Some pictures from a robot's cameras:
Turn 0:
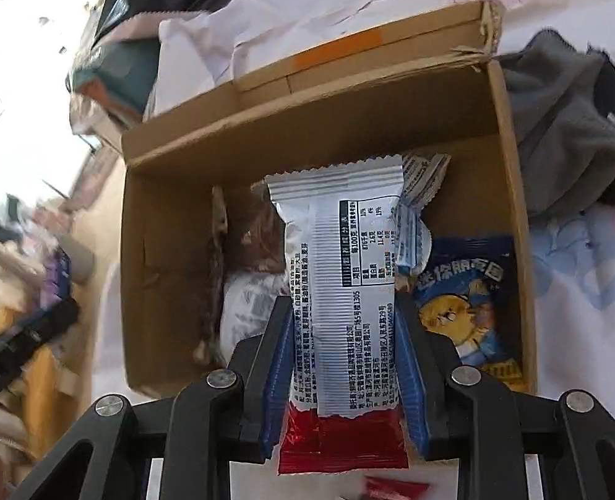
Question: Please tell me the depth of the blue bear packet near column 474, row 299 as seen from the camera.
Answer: 20.4 cm

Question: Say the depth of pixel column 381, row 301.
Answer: 11.4 cm

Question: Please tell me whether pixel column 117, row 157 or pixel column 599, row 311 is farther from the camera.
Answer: Pixel column 117, row 157

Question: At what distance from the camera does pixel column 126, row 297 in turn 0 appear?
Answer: 27.7 cm

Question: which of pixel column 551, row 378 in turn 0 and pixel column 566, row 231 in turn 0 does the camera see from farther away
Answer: Pixel column 566, row 231 in turn 0

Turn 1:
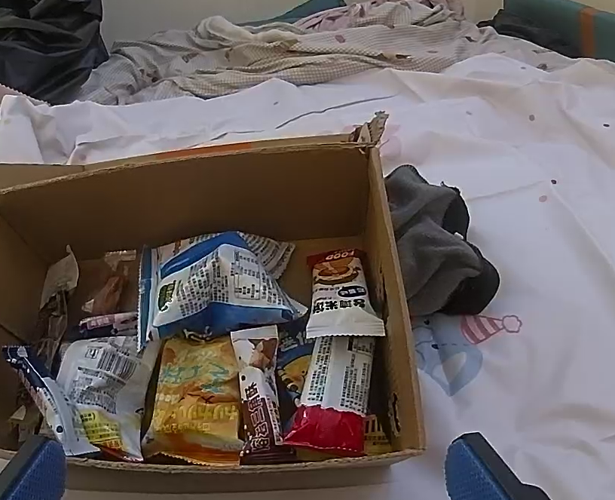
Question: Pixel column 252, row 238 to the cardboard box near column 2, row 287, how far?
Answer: 19.2 cm

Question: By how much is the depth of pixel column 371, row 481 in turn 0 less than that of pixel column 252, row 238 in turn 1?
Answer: 10.0 cm

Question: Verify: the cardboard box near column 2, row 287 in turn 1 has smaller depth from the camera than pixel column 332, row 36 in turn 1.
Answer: Yes

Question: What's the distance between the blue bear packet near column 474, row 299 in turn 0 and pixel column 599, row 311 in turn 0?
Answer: 9.3 cm

